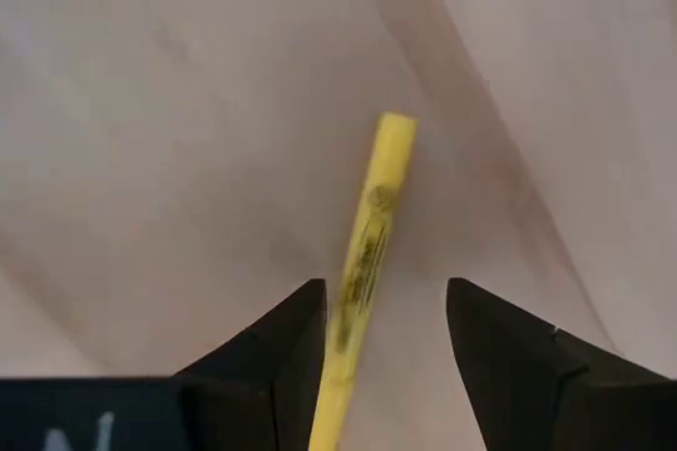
what is distance of the yellow marker at (351, 312) to the camera
Give it in centimetres. A rough figure will do. 12 centimetres
My fingers vs the yellow marker at (351, 312): how far apart, left to right (centimetres)? A rough figure will do. 1 centimetre left
